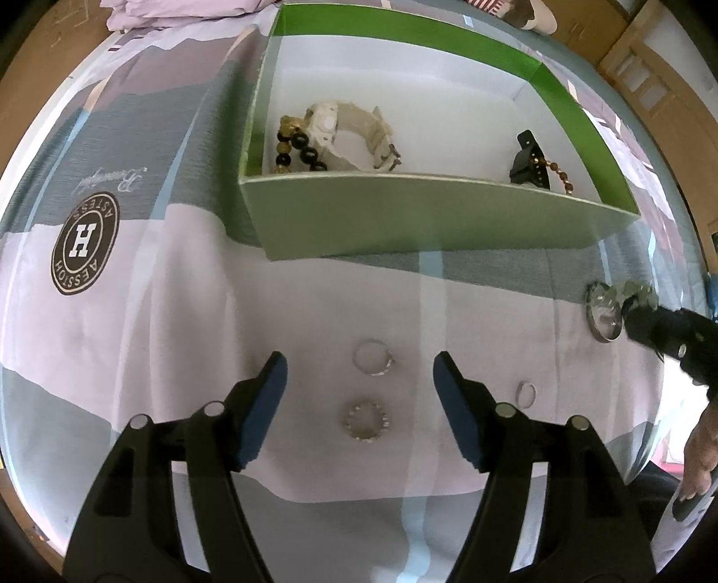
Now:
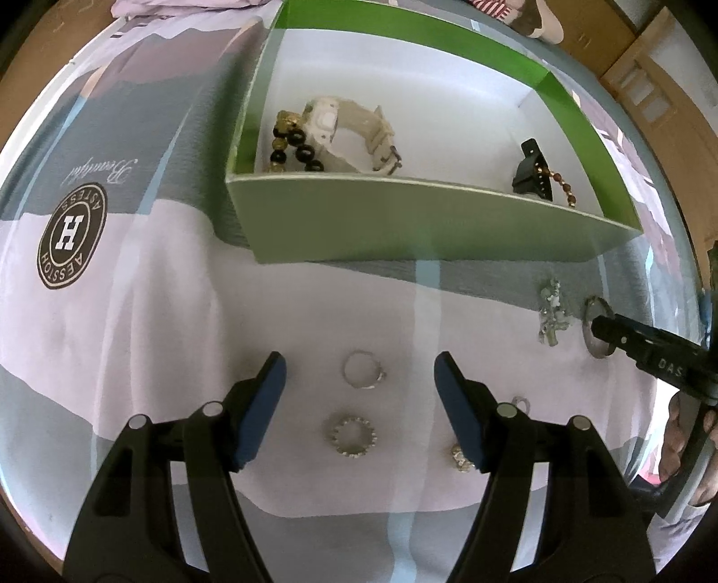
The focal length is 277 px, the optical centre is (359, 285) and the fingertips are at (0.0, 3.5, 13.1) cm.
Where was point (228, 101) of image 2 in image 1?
[233, 109]
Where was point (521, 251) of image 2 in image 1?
[521, 240]
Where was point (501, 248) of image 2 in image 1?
[501, 237]
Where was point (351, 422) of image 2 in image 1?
[364, 408]
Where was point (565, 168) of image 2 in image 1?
[561, 157]
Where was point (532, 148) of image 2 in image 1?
[528, 139]
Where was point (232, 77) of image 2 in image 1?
[234, 85]
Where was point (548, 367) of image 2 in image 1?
[553, 353]
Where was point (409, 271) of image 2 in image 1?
[413, 263]
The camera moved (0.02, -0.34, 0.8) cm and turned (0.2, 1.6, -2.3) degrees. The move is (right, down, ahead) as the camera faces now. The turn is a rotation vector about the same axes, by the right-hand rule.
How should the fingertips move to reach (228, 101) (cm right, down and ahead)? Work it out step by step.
Match in image 1: (233, 109)
Lens distortion: too large to triangulate
Depth ≈ 14.0 cm
Right of the camera ≈ -8.8 cm
Down from the camera ≈ -12.4 cm
From the fingertips = (right, down, depth) − fingertips = (-8.8, -12.4, 14.0) − (0.0, 3.5, 13.1) = (-8.8, -15.9, 0.9) cm
If I closed now, would that point be between the fingertips? no
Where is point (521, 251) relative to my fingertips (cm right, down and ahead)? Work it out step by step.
Match in image 1: (521, 240)
Lens distortion: too large to triangulate
Depth ≈ 15.0 cm
Right of the camera ≈ 10.1 cm
Down from the camera ≈ -2.1 cm
From the fingertips = (right, down, depth) − fingertips = (10.1, -2.1, 15.0) − (0.0, 3.5, 13.1) = (10.1, -5.6, 1.9) cm
If I closed now, would that point be between the fingertips? no
